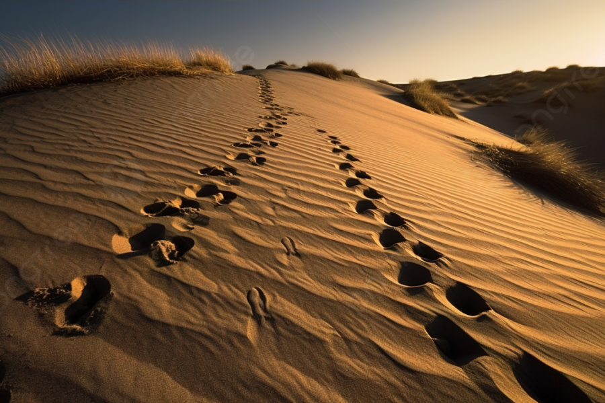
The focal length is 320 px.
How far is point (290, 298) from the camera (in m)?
1.325
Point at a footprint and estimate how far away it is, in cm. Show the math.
Pixel: (72, 304)
Opposite edges: (16, 299), (109, 300)
Size in the image = sqrt((109 - 16)**2 + (300 - 299)**2) = 93 px
Physical size ~ 34.9 cm
Distance from the camera = focal length * physical size / size in the image = 320 * 34.9 / 93 = 120.1 cm
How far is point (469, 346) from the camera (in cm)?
125.2
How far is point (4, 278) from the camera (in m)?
1.243
